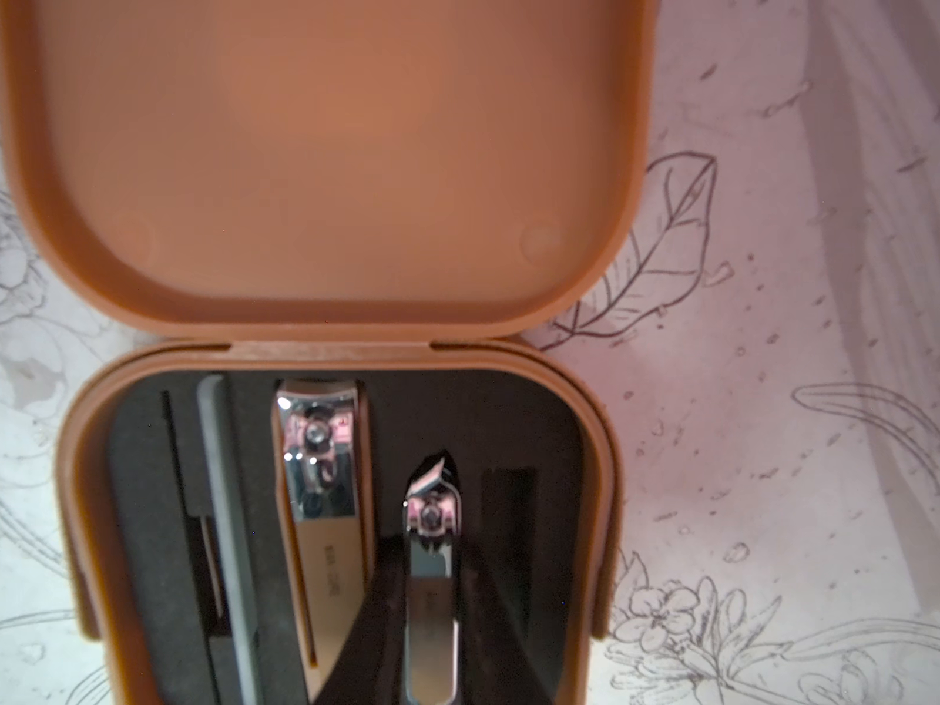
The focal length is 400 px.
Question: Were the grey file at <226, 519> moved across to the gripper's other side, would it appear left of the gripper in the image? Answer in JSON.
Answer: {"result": "no"}

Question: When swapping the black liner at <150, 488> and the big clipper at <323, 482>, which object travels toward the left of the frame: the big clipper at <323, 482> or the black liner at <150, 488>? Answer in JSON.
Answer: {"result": "the big clipper"}

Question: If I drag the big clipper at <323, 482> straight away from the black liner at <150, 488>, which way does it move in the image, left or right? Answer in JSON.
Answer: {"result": "right"}

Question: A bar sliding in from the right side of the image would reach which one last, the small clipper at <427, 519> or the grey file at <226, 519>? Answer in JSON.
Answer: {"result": "the grey file"}

